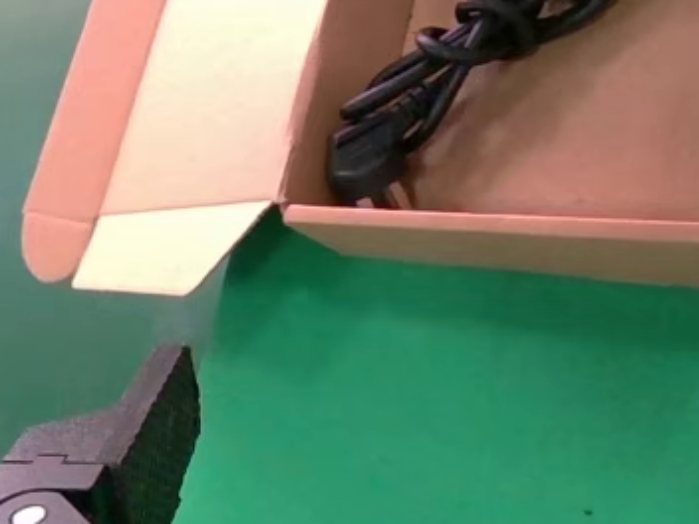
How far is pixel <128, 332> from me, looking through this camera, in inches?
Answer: Close to 18.0 inches.
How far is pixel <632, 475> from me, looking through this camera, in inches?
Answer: Close to 12.1 inches.
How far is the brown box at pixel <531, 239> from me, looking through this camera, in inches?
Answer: Close to 12.1 inches.
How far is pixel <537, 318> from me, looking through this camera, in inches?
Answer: Close to 13.6 inches.
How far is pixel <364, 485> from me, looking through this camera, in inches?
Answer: Close to 14.2 inches.
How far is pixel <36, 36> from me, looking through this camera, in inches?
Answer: Close to 22.5 inches.
